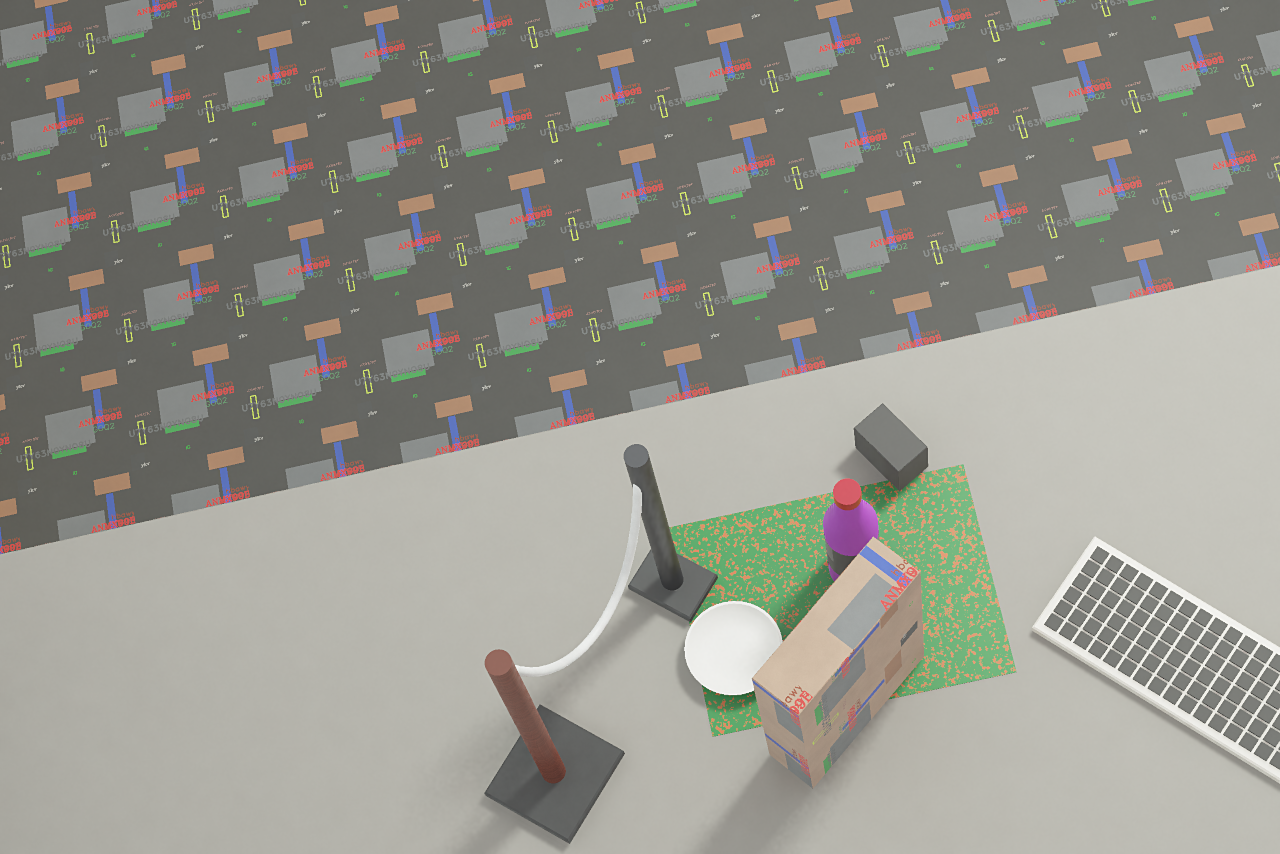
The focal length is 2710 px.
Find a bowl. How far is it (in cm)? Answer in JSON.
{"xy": [730, 646], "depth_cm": 305.4}
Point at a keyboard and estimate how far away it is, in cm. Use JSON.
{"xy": [1171, 652], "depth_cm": 298.3}
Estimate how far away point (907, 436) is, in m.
3.07
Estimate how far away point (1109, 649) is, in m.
3.00
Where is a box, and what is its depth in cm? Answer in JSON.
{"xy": [841, 662], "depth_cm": 274.4}
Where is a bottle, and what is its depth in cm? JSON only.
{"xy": [847, 526], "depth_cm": 291.5}
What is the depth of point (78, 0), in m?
4.49
